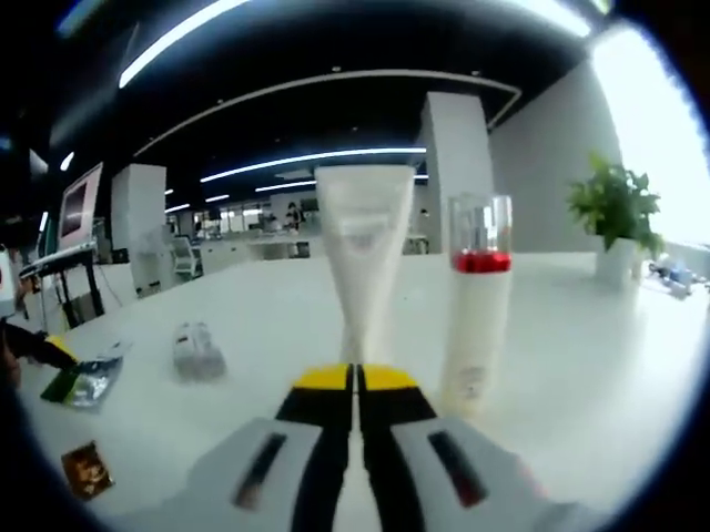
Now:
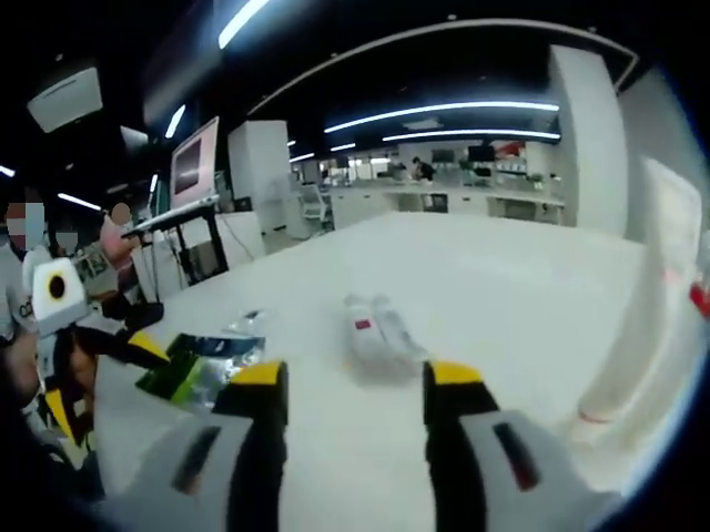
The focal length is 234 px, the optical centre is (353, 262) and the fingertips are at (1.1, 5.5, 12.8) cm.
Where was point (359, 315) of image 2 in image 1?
[183, 334]
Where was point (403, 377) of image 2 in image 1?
[208, 375]
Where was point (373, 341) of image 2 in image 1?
[187, 350]
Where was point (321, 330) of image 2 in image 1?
[161, 351]
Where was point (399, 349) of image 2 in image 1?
[203, 354]
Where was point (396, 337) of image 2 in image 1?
[203, 346]
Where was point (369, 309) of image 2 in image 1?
[191, 329]
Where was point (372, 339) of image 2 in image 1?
[186, 348]
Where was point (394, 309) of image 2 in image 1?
[207, 329]
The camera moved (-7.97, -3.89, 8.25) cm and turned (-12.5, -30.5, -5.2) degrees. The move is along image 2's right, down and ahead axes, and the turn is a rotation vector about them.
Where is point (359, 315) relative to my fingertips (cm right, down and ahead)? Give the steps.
In image 1: (183, 334)
Lens distortion: too large to triangulate
Depth ≈ 24.4 cm
Right of the camera = (x − centre x) × depth ÷ focal length = (359 − 353) × 24.4 ÷ 234 = 0.6 cm
Down from the camera = (y − centre y) × depth ÷ focal length = (315 − 262) × 24.4 ÷ 234 = 5.5 cm
From the fingertips = (right, down, depth) − fingertips = (0.6, 5.5, 24.4) − (1.1, 5.5, 12.8) = (-0.5, 0.0, 11.6) cm
Between the fingers? no
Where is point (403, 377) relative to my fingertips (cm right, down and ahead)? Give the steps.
In image 1: (208, 375)
Lens distortion: too large to triangulate
Depth ≈ 18.7 cm
Right of the camera ≈ 4.4 cm
Down from the camera ≈ 10.2 cm
From the fingertips = (right, down, depth) − fingertips = (4.4, 10.2, 18.7) − (1.1, 5.5, 12.8) = (3.3, 4.7, 5.9) cm
Between the fingers? no
